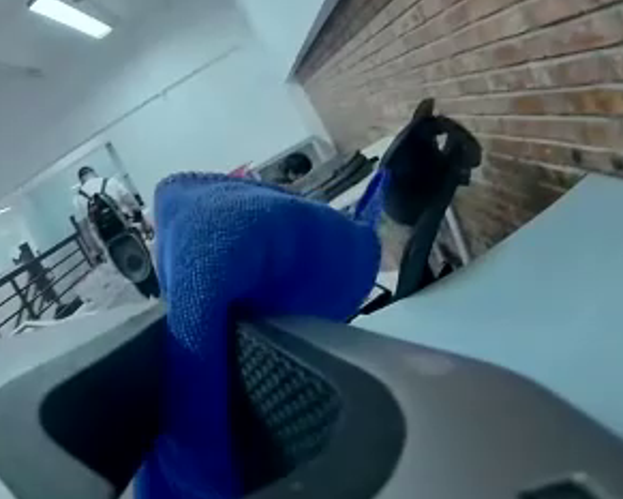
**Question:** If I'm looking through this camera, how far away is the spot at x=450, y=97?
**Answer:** It's roughly 974mm from the lens.

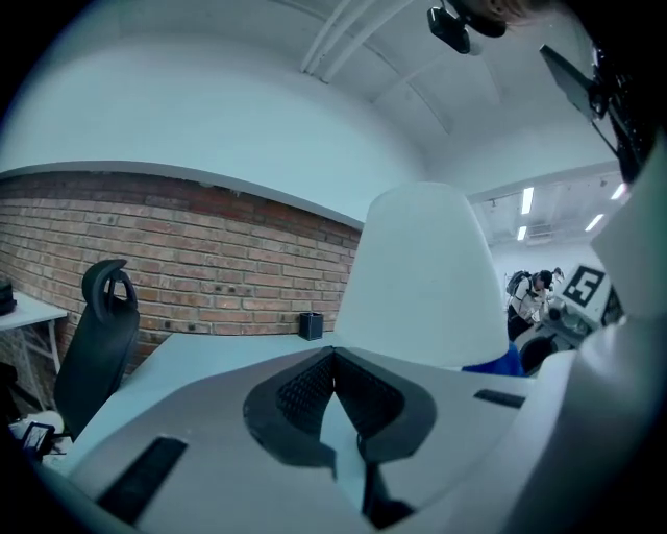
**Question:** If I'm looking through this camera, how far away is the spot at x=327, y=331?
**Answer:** It's roughly 900mm from the lens.

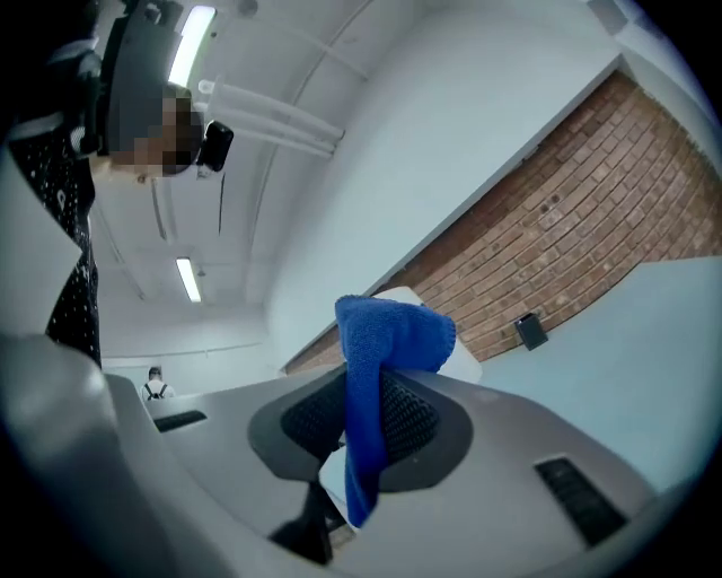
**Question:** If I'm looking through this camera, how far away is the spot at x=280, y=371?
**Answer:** It's roughly 3514mm from the lens.

